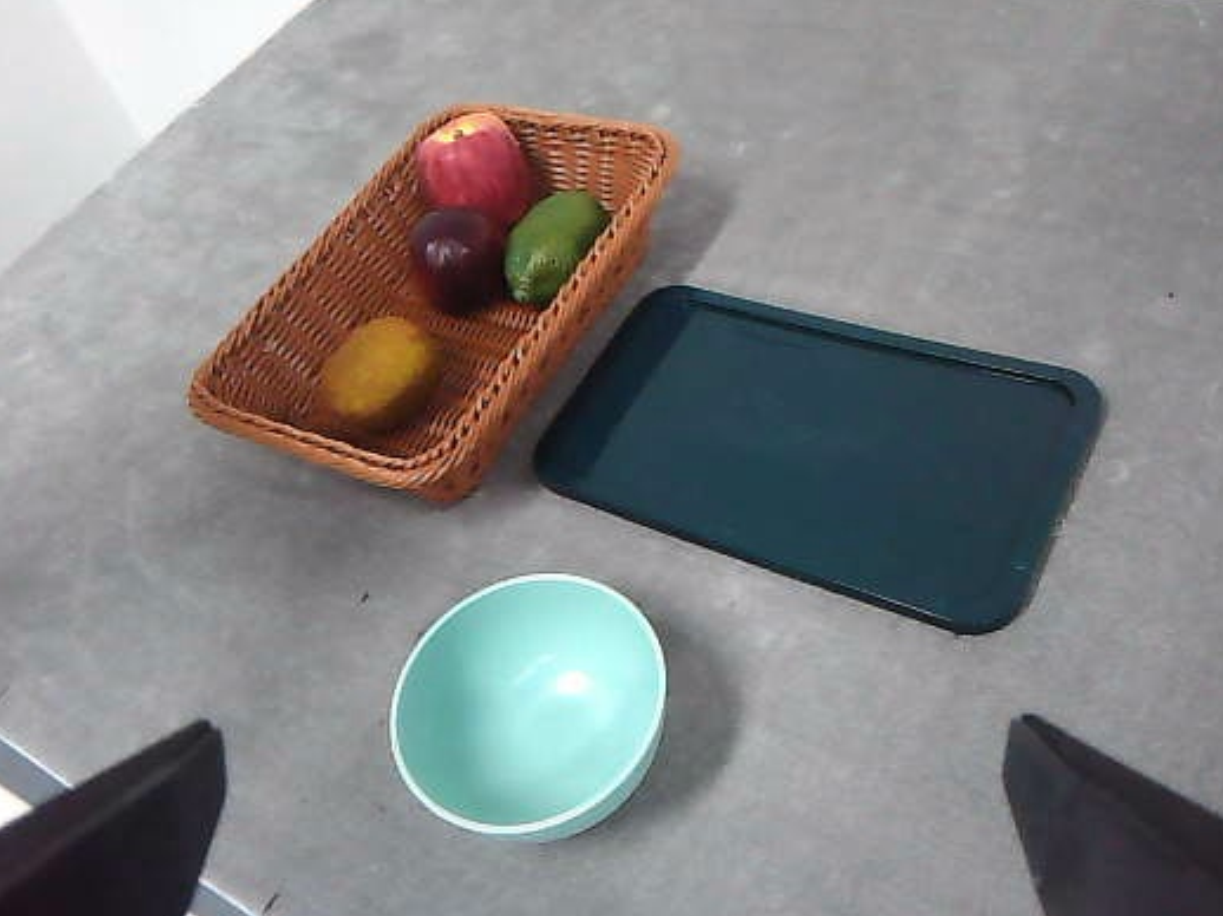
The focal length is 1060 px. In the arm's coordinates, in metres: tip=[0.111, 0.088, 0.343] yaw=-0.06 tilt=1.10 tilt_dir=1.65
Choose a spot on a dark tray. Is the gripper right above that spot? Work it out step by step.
Dark tray: at (822, 452)
Going straight down, the gripper lands: below the image
Offset right in the image ≈ 0.027 m
Offset up in the image ≈ 0.322 m
Image right, in the arm's axes = (cos(yaw), sin(yaw)) = (cos(-0.06), sin(-0.06)) = (0.998, -0.060)
Image up, in the arm's axes = (-sin(yaw), cos(yaw)) = (0.060, 0.998)
Move = offset right · image right + offset up · image up = 0.027 · (0.998, -0.060) + 0.322 · (0.060, 0.998) = (0.046, 0.320) m
Target = tip + move = (0.111, 0.088) + (0.046, 0.320) = (0.157, 0.408) m
Length of the move = √(0.046² + 0.320²) = 0.323 m
Lined up (within 0.02 m)? 0.323 ≥ 0.02, so no
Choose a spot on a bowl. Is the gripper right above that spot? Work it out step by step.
Bowl: at (530, 704)
Going straight down, the gripper lands: below the image
Offset right in the image ≈ -0.124 m
Offset up in the image ≈ 0.190 m
Image right, in the arm's axes = (cos(yaw), sin(yaw)) = (cos(-0.06), sin(-0.06)) = (0.998, -0.060)
Image up, in the arm's axes = (-sin(yaw), cos(yaw)) = (0.060, 0.998)
Move = offset right · image right + offset up · image up = -0.124 · (0.998, -0.060) + 0.190 · (0.060, 0.998) = (-0.112, 0.197) m
Target = tip + move = (0.111, 0.088) + (-0.112, 0.197) = (-0.001, 0.285) m
Length of the move = √((-0.112)² + 0.197²) = 0.227 m
Lined up (within 0.02 m)? 0.227 ≥ 0.02, so no
